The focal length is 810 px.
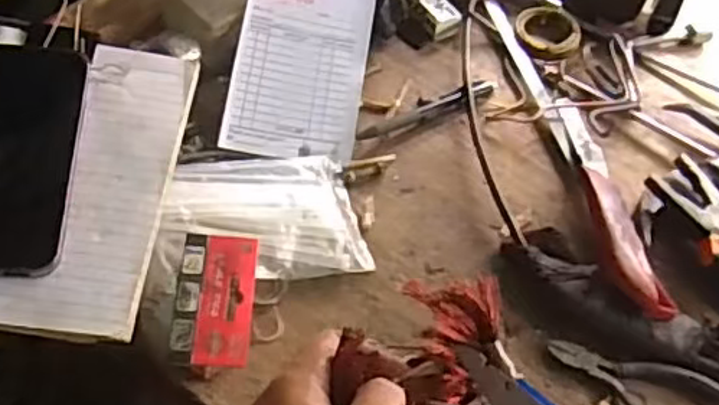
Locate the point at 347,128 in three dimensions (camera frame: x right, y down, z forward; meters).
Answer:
(-0.009, -0.056, 0.609)

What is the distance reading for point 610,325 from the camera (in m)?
0.530

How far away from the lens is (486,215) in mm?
607

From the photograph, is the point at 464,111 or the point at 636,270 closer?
the point at 636,270

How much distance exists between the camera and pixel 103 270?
19.00 inches

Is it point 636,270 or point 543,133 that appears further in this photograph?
point 543,133

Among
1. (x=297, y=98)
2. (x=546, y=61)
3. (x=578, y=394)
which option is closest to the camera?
(x=578, y=394)

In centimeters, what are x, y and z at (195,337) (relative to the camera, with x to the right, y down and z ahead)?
(-9.6, 7.8, 47.4)

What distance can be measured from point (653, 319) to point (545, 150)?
159mm

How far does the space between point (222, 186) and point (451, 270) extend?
0.167 m

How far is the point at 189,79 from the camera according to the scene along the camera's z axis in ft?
1.849

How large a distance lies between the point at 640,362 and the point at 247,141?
0.994 ft

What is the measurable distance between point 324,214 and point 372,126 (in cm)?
10.0

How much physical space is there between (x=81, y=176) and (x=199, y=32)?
6.38 inches

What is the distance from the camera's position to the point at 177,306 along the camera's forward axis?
482 mm

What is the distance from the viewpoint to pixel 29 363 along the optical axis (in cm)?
74.2

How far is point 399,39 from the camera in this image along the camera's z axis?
27.14 inches

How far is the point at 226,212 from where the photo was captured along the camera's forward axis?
1.750 ft

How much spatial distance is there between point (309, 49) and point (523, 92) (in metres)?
0.181

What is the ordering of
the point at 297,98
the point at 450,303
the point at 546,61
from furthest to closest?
the point at 546,61, the point at 297,98, the point at 450,303

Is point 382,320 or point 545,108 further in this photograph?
point 545,108

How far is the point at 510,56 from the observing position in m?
0.690

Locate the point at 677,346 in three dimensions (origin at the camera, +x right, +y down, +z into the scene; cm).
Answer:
(19.7, 8.8, 53.3)
